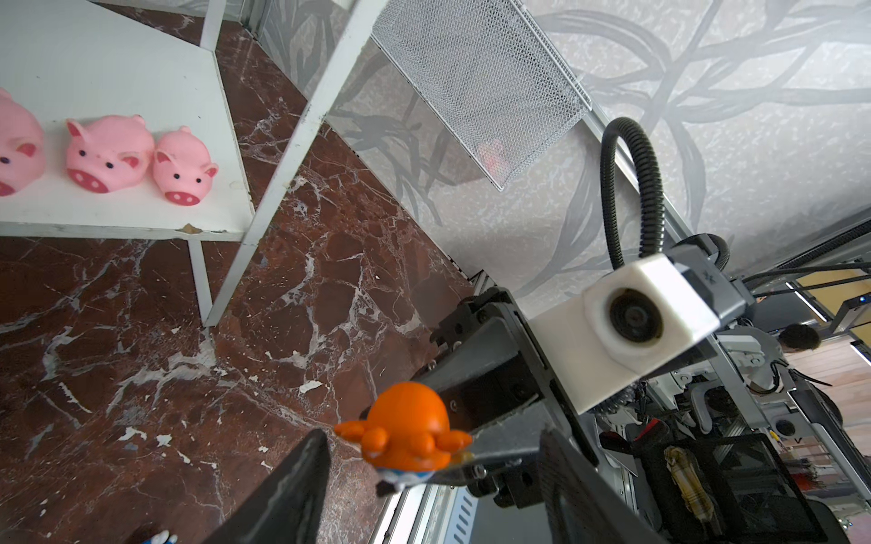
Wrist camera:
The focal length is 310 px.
**Question:** What's the distance from the claw tips to the orange-headed figurine at (409, 443)? Answer in centimeters. A rough figure will do.
**Answer:** 1 centimeter

